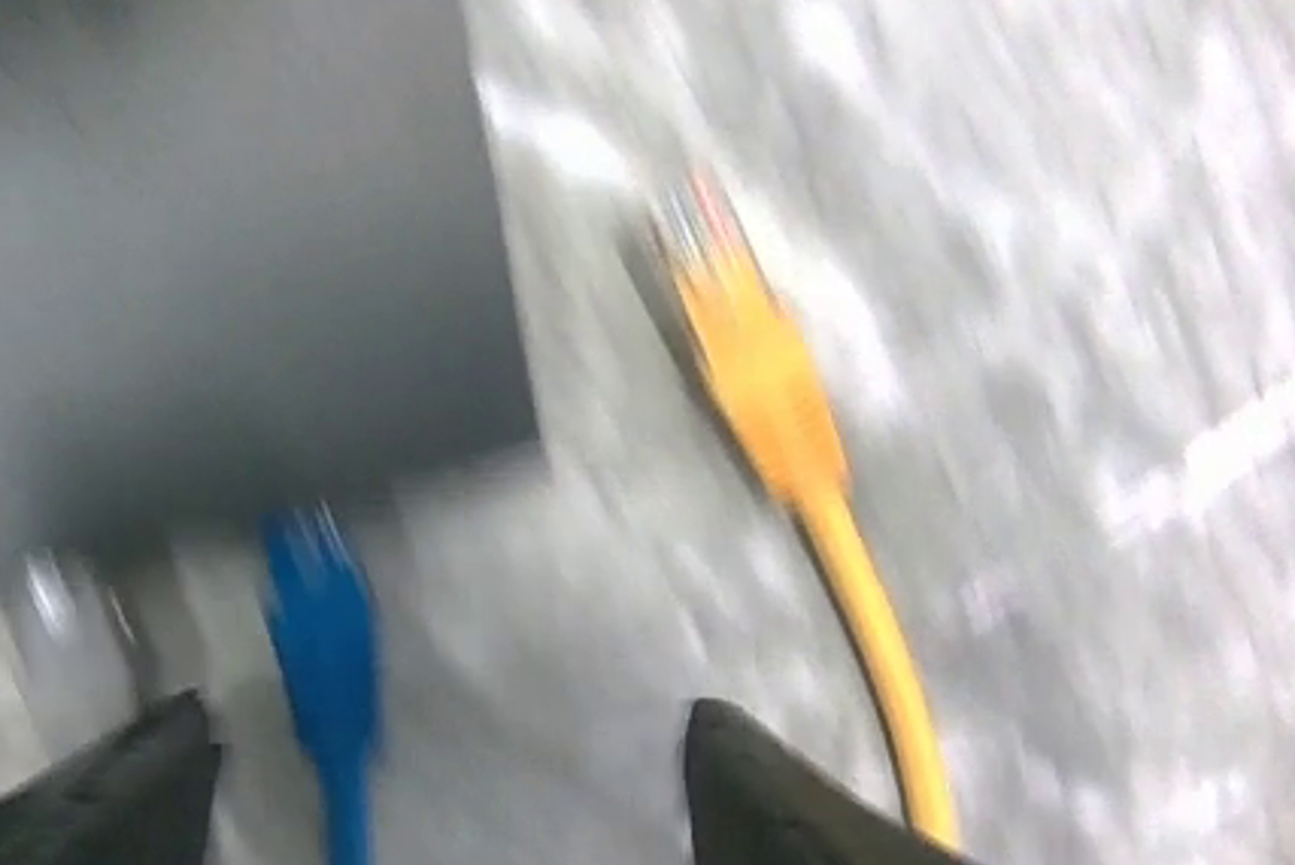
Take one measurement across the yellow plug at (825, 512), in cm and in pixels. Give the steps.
Physical size ≈ 9.0 cm
Edges: (674, 194), (939, 750)
Size in pixels = √((939 - 674)² + (750 - 194)²) = 616 px
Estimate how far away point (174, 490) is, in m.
0.127
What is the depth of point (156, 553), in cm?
15.3
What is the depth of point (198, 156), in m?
0.119
